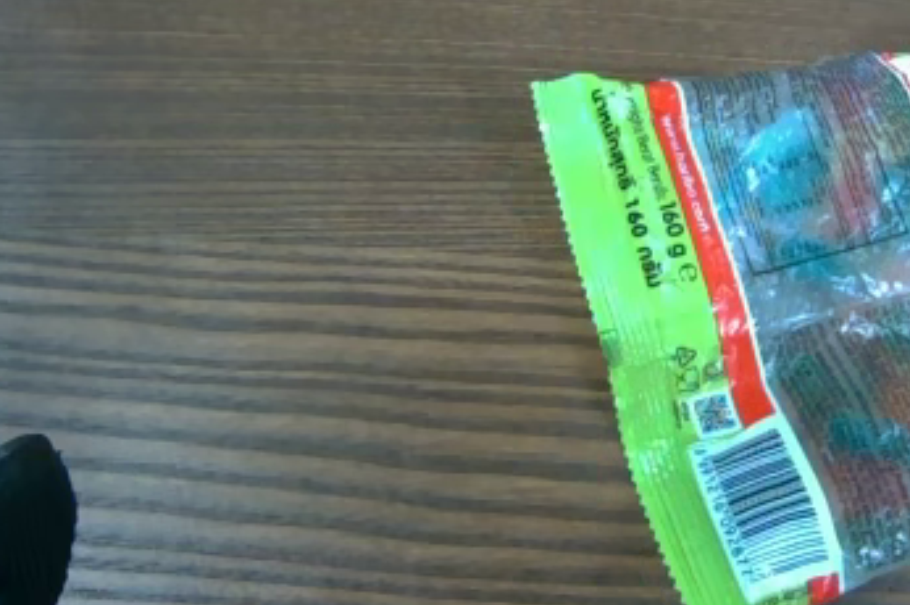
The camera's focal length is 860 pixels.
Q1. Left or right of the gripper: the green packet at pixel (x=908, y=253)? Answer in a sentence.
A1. The answer is right.

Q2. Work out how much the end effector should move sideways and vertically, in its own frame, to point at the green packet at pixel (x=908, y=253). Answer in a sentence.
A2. It's 3.9 inches right and 1.5 inches down in the gripper's frame.

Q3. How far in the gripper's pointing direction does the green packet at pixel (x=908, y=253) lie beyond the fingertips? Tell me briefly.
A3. 4.4 inches from the fingertips.

